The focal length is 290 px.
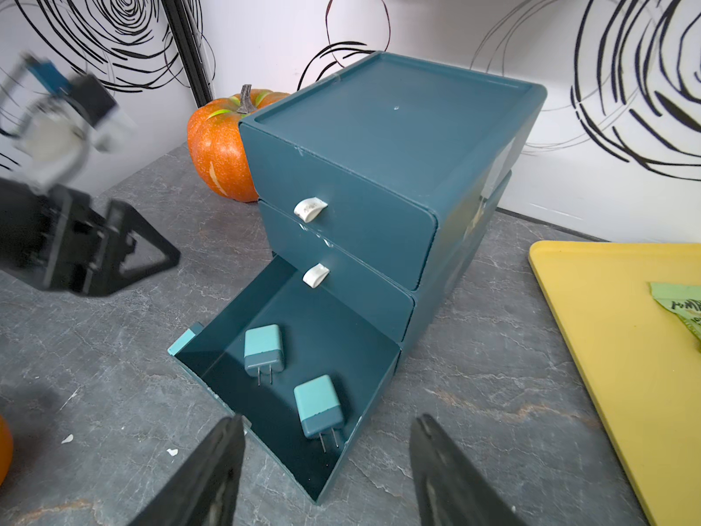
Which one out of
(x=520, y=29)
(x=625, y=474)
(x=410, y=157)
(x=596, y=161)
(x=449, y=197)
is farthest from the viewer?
(x=596, y=161)

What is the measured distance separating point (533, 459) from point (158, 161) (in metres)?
0.781

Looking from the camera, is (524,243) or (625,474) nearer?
(625,474)

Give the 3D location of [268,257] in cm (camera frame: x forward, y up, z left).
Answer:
(44.9, 0.9, 13.0)

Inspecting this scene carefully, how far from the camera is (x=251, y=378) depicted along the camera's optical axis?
0.329 metres

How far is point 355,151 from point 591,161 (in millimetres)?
430

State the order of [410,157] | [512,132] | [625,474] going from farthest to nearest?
[625,474] → [512,132] → [410,157]

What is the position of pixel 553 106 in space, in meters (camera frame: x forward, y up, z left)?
(0.443, 0.207, -0.285)

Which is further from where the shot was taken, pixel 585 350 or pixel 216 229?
pixel 216 229

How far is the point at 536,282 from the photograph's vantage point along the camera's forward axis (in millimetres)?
429

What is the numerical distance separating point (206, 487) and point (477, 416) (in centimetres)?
31.7

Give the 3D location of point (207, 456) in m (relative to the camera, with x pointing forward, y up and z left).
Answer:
(0.072, -0.046, 0.037)

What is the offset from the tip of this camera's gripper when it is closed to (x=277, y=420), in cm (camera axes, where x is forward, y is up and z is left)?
(20.8, -10.4, 7.0)

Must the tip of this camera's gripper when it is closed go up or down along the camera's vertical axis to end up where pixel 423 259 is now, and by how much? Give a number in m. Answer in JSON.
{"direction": "up", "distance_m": 0.053}

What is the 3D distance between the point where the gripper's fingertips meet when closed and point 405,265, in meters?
0.134

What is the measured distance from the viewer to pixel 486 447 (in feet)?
0.986

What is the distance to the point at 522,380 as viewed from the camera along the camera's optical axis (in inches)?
13.52

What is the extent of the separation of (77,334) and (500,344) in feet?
1.767

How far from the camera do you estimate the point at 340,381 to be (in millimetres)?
329

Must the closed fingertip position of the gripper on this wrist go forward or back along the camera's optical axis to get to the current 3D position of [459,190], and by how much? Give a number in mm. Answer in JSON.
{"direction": "forward", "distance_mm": 91}

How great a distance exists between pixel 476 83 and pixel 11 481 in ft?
1.873

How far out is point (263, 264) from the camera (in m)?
0.440

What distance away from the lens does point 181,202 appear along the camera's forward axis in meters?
0.528

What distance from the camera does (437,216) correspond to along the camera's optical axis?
0.173 metres

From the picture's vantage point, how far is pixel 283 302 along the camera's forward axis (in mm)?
389

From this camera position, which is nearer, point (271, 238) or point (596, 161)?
point (271, 238)

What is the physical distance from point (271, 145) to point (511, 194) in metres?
0.459
